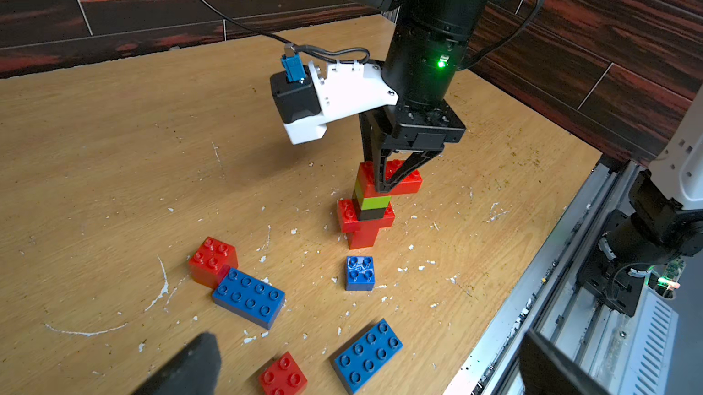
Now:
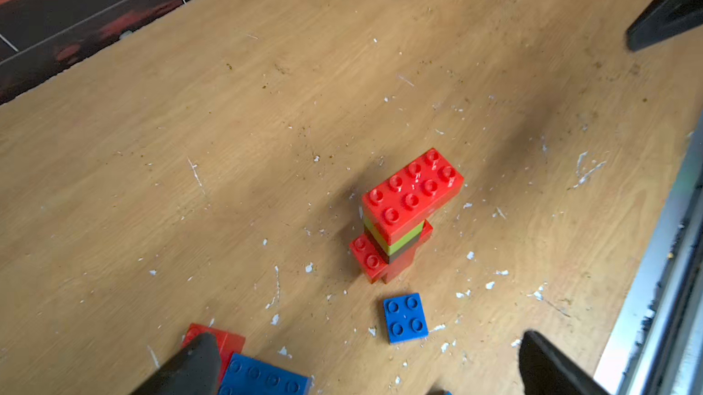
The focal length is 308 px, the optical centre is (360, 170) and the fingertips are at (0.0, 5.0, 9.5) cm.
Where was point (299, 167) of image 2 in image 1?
[297, 167]
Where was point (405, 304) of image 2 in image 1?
[363, 261]
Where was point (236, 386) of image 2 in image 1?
[231, 287]
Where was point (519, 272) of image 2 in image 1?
[442, 264]
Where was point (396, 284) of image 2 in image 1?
[356, 253]
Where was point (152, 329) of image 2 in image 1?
[164, 247]
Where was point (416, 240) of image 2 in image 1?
[381, 214]
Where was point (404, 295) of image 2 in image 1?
[362, 257]
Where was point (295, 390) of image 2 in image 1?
[275, 296]
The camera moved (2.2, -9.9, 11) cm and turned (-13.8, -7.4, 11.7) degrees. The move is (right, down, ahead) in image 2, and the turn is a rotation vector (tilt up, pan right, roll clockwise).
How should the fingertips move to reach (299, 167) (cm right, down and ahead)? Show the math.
Match in image 1: (297, 167)
Lens distortion: small
Without the rotation = (297, 167) rotated by (13.8, 7.4, -11.7) degrees = (329, 101)
Parallax in y = 101 − 167 = -66 px
Pixels from centre = 101 − 170 = -69 px
Depth = (focal length × move down − pixels from centre × move ahead) / parallax = (308 × (-9.9) − (-69) × 11) / (-66) = (-3049.2 − (-759)) / (-66) = -2290.2 / (-66) = 34.7 cm
Right of the camera = (x − centre x) × depth / focal length = (299 − 360) × 34.7 / 308 = -6.9 cm
Down from the camera = (y − centre y) × depth / focal length = (167 − 170) × 34.7 / 308 = -0.3 cm
Offset = (right, down, depth) − fingertips = (-6.9, -0.3, 34.7) − (0.0, 5.0, 9.5) = (-6.9, -5.3, 25.2) cm
Is that point where the fingertips would close? no
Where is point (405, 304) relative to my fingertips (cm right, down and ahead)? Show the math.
Match in image 1: (363, 261)
Lens distortion: small
Without the rotation = (363, 261) rotated by (13.8, 7.4, -11.7) degrees = (413, 179)
Parallax in y = 179 − 304 = -125 px
Pixels from centre = 179 − 170 = 9 px
Depth = (focal length × move down − pixels from centre × move ahead) / parallax = (308 × (-9.9) − 9 × 11) / (-125) = (-3049.2 − 99) / (-125) = -3148.2 / (-125) = 25.2 cm
Right of the camera ≈ 3.6 cm
Down from the camera ≈ 10.2 cm
Offset = (right, down, depth) − fingertips = (3.6, 10.2, 25.2) − (0.0, 5.0, 9.5) = (3.6, 5.2, 15.7) cm
Is that point where the fingertips would close? no
